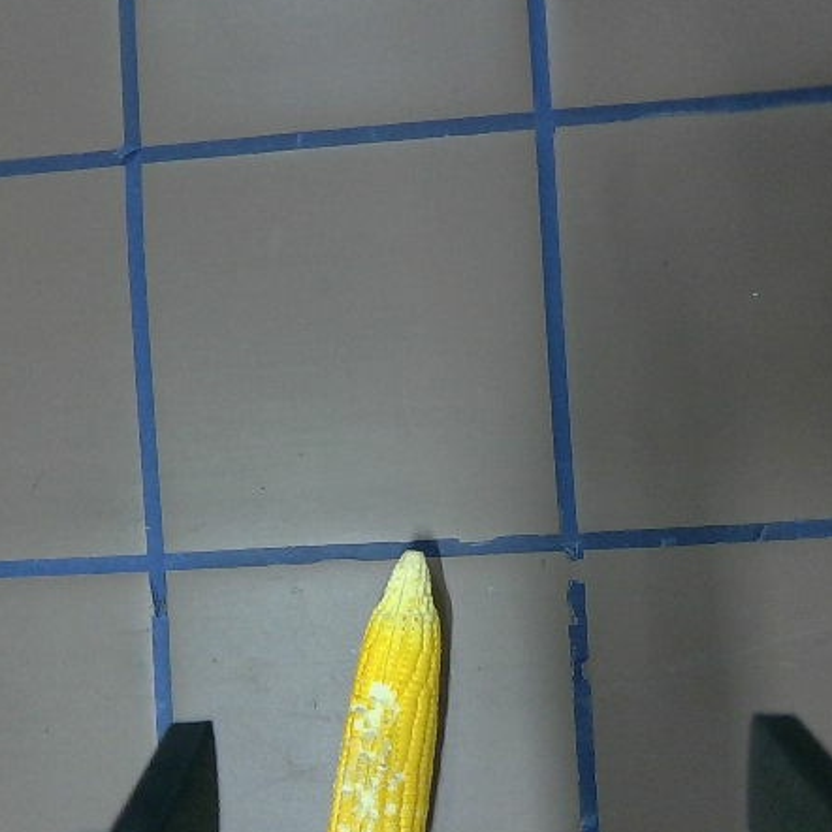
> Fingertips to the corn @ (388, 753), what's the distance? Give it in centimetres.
It measures 31.4 centimetres.
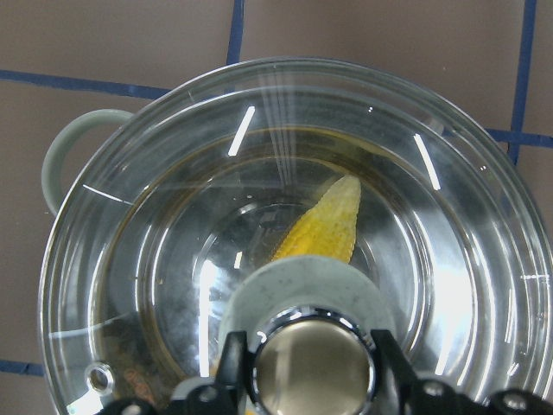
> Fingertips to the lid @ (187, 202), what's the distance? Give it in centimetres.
It measures 12.0 centimetres.
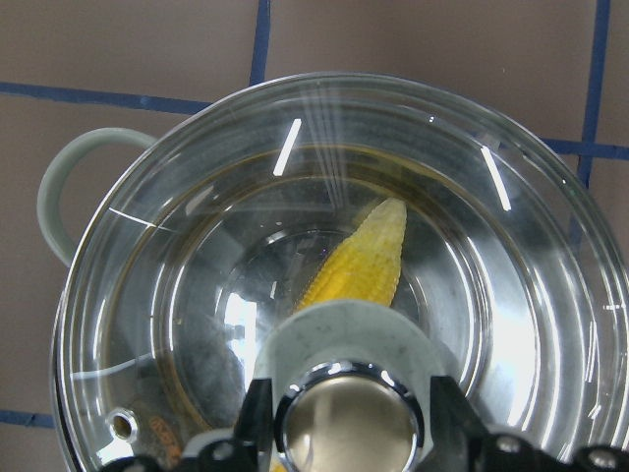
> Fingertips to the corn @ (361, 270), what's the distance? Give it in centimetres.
It measures 8.8 centimetres.
